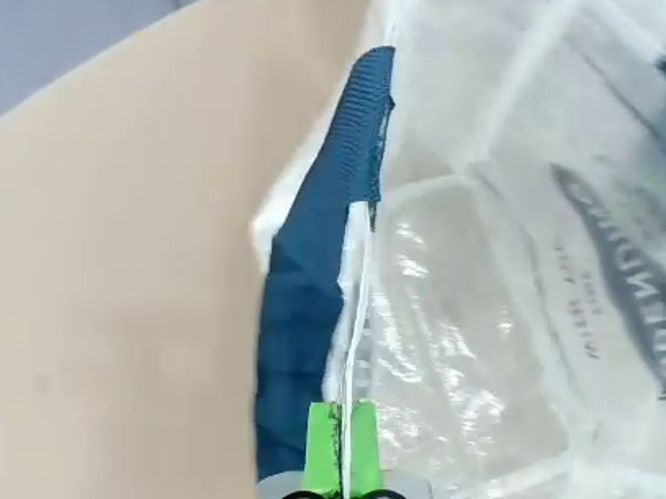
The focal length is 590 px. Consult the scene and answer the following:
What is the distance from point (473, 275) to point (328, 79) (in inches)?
7.01

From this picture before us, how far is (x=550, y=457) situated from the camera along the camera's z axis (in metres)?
0.380

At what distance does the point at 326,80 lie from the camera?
16.85 inches

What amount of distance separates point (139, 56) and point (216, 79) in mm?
63

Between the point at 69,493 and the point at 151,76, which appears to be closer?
the point at 69,493

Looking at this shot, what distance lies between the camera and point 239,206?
1.340 ft

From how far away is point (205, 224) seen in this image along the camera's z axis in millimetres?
404

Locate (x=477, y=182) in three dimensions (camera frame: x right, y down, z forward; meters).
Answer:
(0.100, -0.048, 0.405)

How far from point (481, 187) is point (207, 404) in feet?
0.795

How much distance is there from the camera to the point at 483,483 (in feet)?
1.248

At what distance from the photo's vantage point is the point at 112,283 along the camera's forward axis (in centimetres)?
39.2

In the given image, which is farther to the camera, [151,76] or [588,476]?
[151,76]

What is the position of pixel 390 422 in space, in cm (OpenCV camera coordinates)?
(3.9, 11.9, 39.5)

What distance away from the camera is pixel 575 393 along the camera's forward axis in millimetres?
386

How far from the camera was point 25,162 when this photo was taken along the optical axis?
15.57 inches

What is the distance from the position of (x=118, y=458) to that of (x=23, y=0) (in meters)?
1.411

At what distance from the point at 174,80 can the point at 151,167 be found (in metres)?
0.068

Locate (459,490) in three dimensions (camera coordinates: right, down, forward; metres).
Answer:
(0.087, 0.166, 0.381)

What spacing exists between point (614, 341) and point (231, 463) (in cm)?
27.8

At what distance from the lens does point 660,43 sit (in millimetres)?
172
